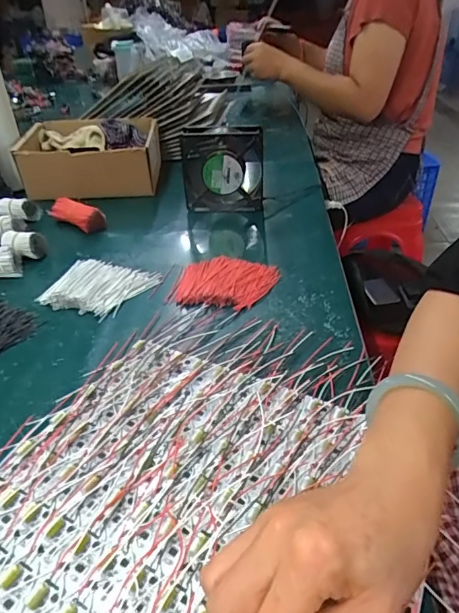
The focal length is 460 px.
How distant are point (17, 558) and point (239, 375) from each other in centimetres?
21.0

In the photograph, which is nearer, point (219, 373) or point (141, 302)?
point (219, 373)

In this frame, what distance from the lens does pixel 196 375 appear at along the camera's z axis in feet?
1.353

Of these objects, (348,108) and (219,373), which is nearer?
(219,373)

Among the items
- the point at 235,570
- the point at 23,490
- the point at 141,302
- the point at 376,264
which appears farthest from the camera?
the point at 376,264

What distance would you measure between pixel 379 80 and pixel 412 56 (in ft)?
0.303

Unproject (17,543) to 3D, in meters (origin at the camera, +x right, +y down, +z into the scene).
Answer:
(-0.136, 0.152, 0.294)

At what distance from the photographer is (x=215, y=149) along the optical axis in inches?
26.12

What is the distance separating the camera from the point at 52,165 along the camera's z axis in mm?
709

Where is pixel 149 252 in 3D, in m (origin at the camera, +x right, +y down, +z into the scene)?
(-0.107, -0.072, 0.611)

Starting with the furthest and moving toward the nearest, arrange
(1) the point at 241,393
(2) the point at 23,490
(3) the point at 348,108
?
1. (3) the point at 348,108
2. (1) the point at 241,393
3. (2) the point at 23,490

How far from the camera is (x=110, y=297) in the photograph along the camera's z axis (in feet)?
1.713

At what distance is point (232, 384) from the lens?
1.304 ft

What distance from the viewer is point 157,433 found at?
358mm

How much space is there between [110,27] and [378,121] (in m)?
1.108

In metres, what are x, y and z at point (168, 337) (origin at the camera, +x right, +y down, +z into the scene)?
(-0.061, 0.031, 0.455)

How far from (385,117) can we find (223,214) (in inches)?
26.38

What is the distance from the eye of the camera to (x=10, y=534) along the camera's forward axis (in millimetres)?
298

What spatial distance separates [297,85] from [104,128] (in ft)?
1.824

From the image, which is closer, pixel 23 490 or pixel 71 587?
pixel 71 587

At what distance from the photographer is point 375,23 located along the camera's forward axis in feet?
3.328

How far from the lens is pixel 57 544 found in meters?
0.291

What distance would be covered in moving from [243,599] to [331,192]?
110.4 centimetres
